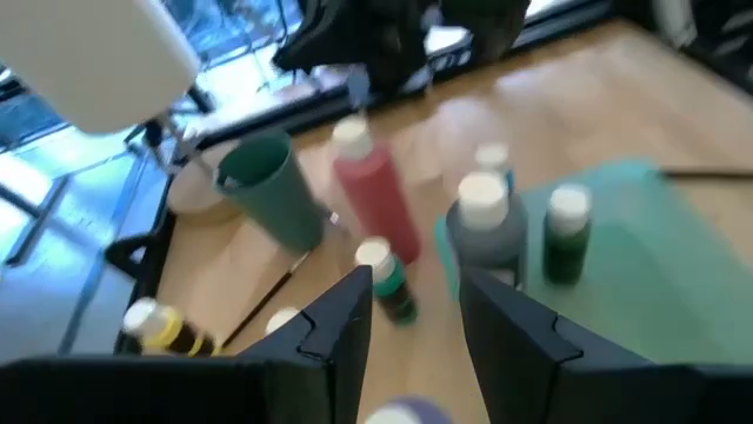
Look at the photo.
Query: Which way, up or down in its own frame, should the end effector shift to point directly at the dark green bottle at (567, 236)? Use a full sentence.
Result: For pointing at the dark green bottle at (567, 236), the required vertical shift in the gripper's frame is down.
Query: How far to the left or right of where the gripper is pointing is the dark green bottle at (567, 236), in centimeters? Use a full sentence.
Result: The left-right offset of the dark green bottle at (567, 236) with respect to the end effector is 12.7 centimeters right.
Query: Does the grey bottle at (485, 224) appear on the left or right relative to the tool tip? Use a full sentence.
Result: Aligning the TCP with the grey bottle at (485, 224) requires a shift to the right.
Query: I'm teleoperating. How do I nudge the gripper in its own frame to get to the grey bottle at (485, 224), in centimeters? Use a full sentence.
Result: In the end effector's own frame, reaching the grey bottle at (485, 224) takes a move of 5.1 centimeters right, 2.5 centimeters down and 11.0 centimeters forward.
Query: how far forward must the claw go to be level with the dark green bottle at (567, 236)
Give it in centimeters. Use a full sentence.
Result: Depth-wise, along the approach, the dark green bottle at (567, 236) lies in front of the fingers by 16.1 centimeters.
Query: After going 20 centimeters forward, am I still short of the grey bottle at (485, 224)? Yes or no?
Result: No.
